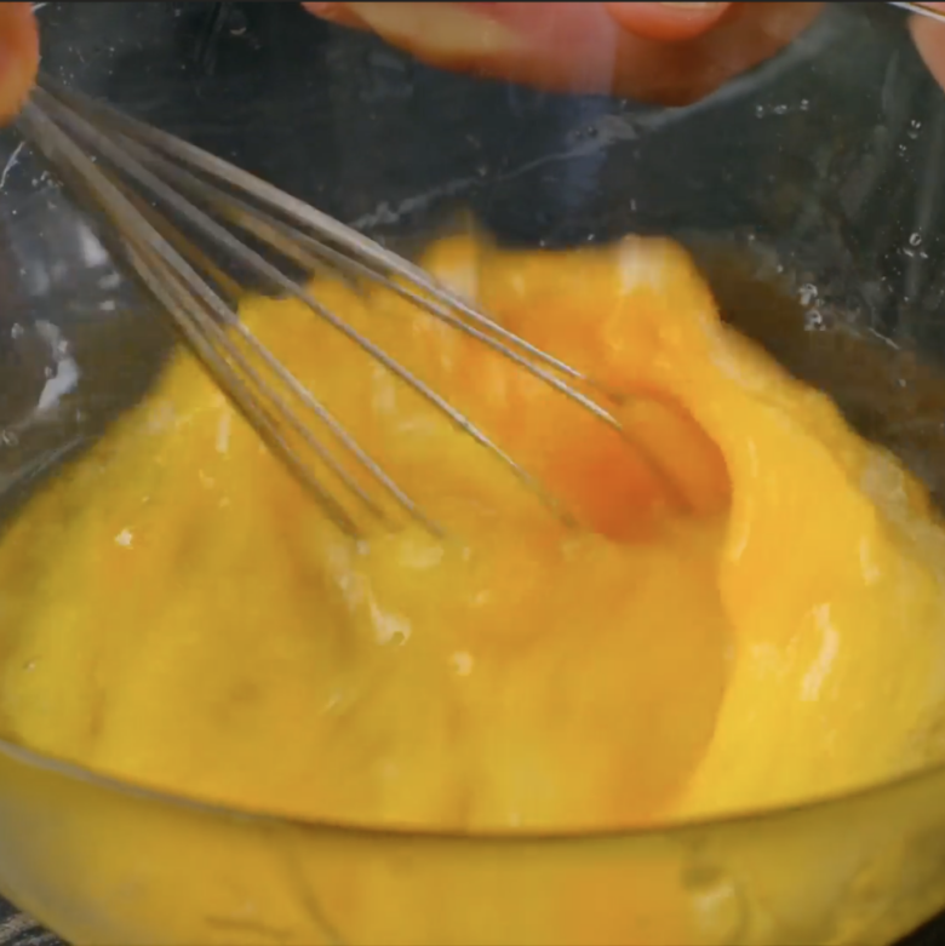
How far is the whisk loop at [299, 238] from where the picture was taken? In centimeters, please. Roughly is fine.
approx. 34 centimeters
